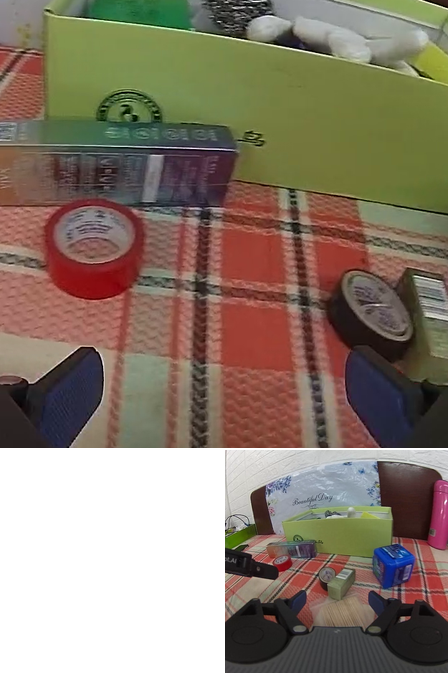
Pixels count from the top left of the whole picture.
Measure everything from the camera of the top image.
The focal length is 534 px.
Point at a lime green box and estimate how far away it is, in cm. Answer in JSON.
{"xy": [303, 128], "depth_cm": 28.3}
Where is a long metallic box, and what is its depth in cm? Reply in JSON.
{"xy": [92, 164], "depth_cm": 25.5}
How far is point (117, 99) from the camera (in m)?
0.27
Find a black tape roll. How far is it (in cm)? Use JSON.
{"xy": [371, 314], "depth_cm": 23.4}
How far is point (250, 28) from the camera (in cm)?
30.6
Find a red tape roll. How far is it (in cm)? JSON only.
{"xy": [93, 248], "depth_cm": 23.1}
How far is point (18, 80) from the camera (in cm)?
34.6
